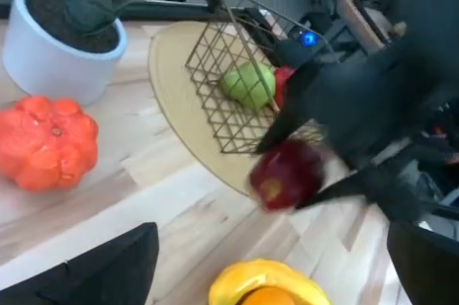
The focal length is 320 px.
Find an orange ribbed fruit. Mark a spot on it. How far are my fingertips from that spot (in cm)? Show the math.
Where the fingertips would meet: pixel (274, 236), depth ≈ 11.0 cm
Orange ribbed fruit: pixel (45, 140), depth ≈ 23.8 cm
Ahead = object depth - fingertip depth = 23.8 - 11.0 = 12.8 cm
Right of the fingertips ≈ -15.9 cm
Down from the fingertips ≈ -4.9 cm
Distance = √(ahead² + right² + down²) = √(12.8² + (-15.9)² + (-4.9)²) = 21.0 cm
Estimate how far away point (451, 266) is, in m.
0.078
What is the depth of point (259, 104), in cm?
53.3
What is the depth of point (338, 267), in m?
0.504
